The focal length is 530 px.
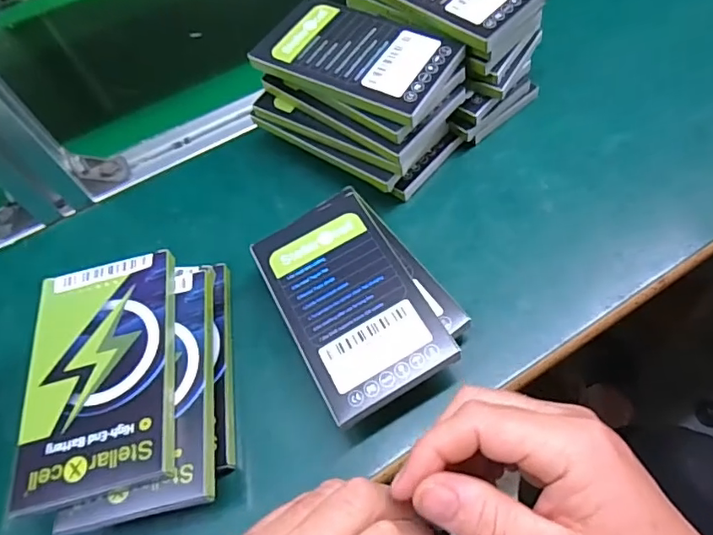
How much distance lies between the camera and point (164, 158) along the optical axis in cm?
46.3

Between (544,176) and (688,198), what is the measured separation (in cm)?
10.2

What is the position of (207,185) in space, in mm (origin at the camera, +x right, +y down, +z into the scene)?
(-119, -68, 439)

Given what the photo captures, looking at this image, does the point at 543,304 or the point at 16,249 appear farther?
the point at 16,249

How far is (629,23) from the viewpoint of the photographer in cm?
45.8

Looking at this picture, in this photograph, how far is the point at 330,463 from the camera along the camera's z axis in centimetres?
31.7

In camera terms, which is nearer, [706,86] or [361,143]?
[361,143]

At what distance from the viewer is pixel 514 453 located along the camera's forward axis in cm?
19.9

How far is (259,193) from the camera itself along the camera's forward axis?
420 millimetres

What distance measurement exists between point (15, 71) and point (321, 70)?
0.463 m

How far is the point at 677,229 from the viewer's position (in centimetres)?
34.8

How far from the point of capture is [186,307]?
13.36 inches

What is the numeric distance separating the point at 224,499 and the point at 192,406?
0.059 metres

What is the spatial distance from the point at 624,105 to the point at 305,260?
0.293 metres

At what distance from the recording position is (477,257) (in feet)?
1.193

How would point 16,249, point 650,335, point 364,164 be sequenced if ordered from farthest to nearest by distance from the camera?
point 650,335 > point 16,249 > point 364,164

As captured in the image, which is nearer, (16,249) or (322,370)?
(322,370)

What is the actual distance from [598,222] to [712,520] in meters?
0.346

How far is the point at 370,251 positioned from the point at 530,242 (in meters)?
0.117

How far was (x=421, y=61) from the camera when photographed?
0.347m

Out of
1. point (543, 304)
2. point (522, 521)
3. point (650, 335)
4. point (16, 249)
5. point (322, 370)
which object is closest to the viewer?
point (522, 521)

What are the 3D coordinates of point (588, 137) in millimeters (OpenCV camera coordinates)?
(185, -104, 398)

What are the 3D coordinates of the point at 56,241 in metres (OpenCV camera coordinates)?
(-0.227, -0.022, 0.430)
